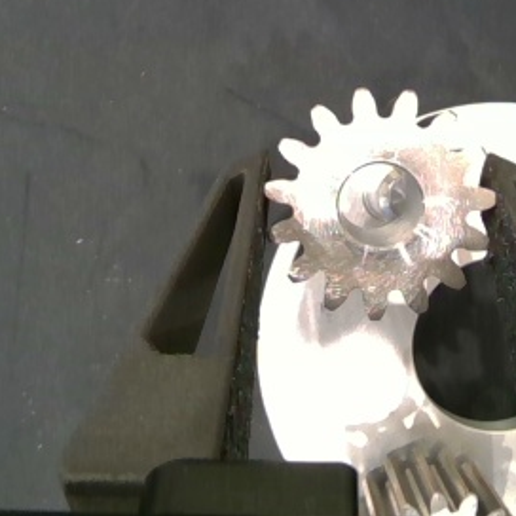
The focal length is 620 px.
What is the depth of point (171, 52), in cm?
17.7
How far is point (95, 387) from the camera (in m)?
0.178
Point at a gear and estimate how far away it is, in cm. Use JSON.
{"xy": [380, 194], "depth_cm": 11.1}
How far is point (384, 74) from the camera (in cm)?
18.2
